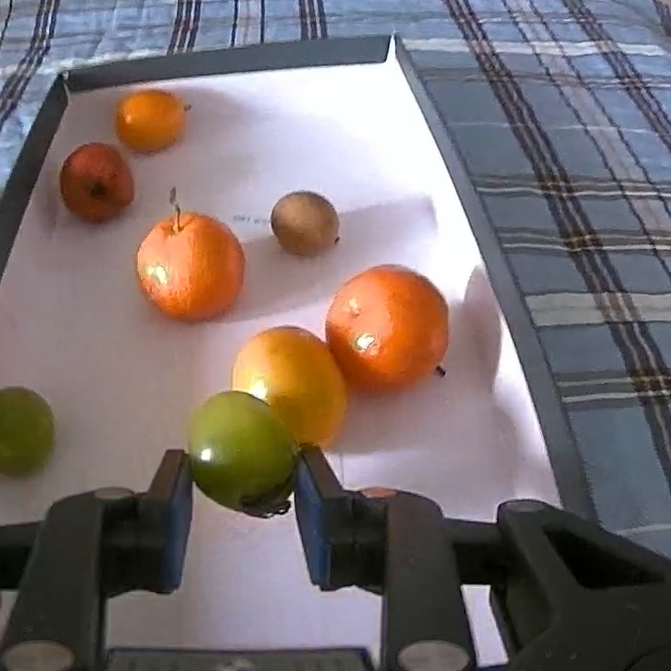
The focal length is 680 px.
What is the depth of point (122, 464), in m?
0.211
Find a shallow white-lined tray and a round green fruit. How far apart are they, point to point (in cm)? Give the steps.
Shallow white-lined tray: at (446, 143), depth: about 26.0 cm
Round green fruit: at (240, 448), depth: about 13.9 cm
Offset across the image: about 12.7 cm
Depth offset = 26.0 - 13.9 = 12.1 cm
Total distance = sqrt(offset across the image^2 + depth offset^2) = sqrt(12.7^2 + 12.1^2) = 17.5 cm
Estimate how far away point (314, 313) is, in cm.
24.7
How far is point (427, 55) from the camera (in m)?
0.382
